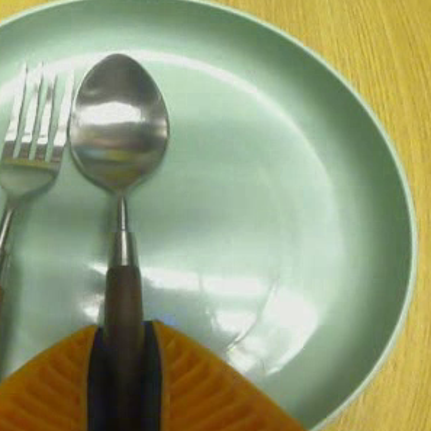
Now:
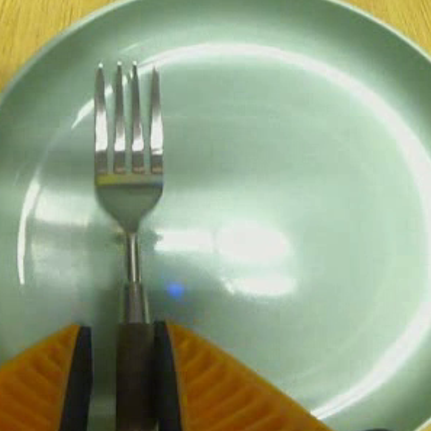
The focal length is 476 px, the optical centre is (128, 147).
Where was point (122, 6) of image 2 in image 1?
[50, 8]
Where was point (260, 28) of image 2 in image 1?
[173, 38]
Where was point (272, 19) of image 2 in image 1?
[184, 30]
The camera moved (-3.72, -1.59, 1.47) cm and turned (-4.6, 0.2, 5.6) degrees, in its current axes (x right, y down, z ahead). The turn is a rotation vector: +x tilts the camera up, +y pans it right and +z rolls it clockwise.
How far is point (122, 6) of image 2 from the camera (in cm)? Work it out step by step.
In image 1: (50, 8)
Lens distortion: too large to triangulate
Estimated depth ≈ 15.5 cm
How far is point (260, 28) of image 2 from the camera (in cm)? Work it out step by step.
In image 1: (173, 38)
Lens distortion: too large to triangulate
Estimated depth ≈ 16.7 cm
